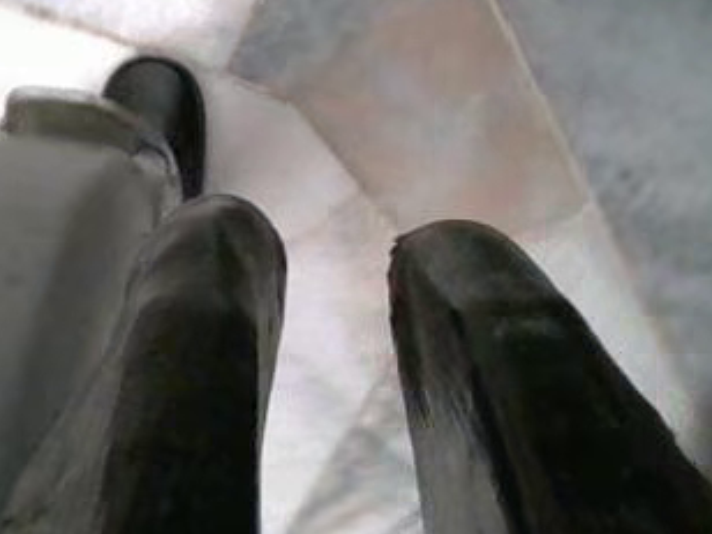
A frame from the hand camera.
Work out how far pixel [470, 56] is from the camera's viewpoint. No need to be exact. 62 centimeters.
Could you tell me how far apart pixel [278, 102] and pixel [454, 10] really are? No need to be exact. 13 centimeters.
Which is at less depth: pixel [165, 255] or pixel [710, 269]? Pixel [165, 255].
Which object, pixel [454, 10] or pixel [680, 394], has more distance to the camera? Pixel [680, 394].
If you stretched a string from pixel [165, 255] straight to pixel [650, 297], how long would it be? No need to be exact. 65 centimeters.
Pixel [278, 102] — depth? No need to be exact. 61 centimeters.
Give the 3D distance separating pixel [470, 56] and pixel [680, 394]. No need to be exact. 30 centimeters.
